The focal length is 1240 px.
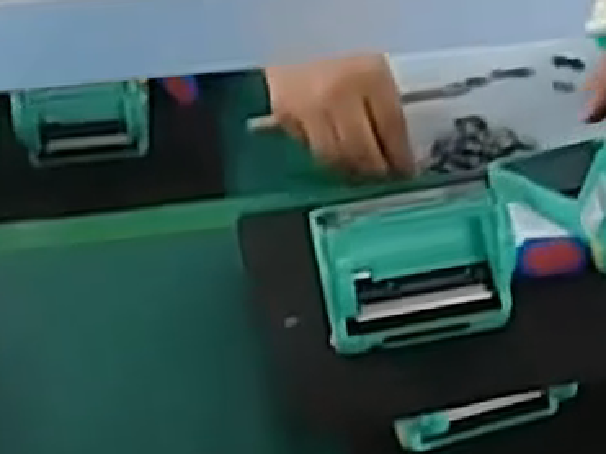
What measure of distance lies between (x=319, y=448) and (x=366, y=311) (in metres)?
0.151

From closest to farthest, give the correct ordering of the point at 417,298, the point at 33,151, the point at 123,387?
the point at 417,298 → the point at 123,387 → the point at 33,151

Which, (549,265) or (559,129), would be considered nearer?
(549,265)

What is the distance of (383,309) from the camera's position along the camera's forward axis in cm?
52.3

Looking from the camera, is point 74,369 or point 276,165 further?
point 276,165

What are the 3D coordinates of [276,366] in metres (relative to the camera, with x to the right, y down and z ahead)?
(-0.014, 0.073, 0.649)

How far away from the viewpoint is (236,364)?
646mm

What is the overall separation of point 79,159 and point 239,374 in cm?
25.2

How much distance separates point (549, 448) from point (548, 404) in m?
0.073

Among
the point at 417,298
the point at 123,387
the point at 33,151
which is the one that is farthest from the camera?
the point at 33,151

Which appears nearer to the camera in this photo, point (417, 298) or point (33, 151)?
point (417, 298)

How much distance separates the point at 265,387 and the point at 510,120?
0.303 m

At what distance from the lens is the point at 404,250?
0.524 m

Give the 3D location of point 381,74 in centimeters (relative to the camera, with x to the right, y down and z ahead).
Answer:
(4.9, -9.5, 78.1)

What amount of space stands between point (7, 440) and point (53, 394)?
0.109 ft

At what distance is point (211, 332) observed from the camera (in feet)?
2.125

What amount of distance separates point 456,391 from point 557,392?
78 mm

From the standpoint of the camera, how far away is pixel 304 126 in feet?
2.588

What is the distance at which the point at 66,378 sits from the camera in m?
0.631

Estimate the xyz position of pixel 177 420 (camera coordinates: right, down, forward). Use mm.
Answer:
(-64, 99, 635)

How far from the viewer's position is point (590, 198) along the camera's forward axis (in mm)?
547

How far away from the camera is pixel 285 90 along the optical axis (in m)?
0.791

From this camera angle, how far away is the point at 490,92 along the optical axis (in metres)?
0.889
